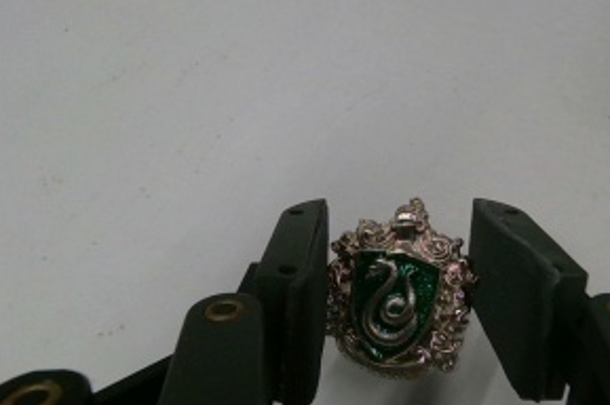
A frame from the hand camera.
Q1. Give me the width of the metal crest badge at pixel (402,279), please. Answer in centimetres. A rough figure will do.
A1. 3cm

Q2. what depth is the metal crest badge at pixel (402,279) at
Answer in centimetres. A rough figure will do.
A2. 9cm

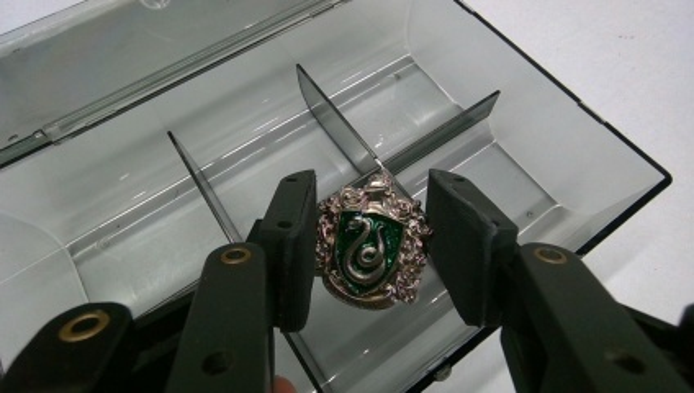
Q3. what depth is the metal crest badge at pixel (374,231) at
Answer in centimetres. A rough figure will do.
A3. 9cm

